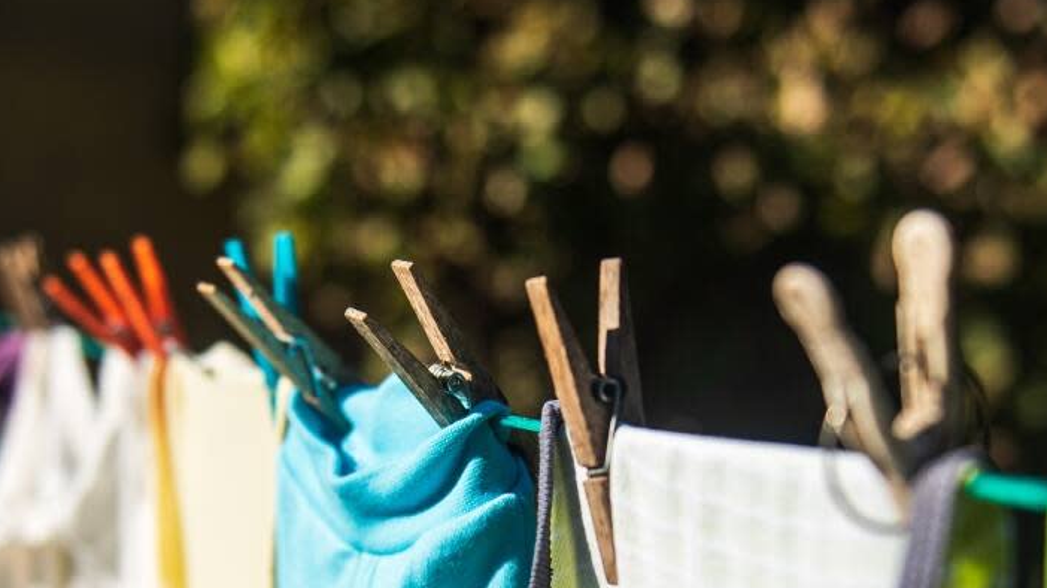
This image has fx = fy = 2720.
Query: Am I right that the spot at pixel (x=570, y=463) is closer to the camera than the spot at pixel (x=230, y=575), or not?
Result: yes
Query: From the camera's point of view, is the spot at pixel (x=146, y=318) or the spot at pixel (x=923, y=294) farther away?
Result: the spot at pixel (x=146, y=318)
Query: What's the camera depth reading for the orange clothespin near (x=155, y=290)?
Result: 1.189 meters
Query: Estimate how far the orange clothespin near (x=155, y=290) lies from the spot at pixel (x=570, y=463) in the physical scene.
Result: 0.310 meters
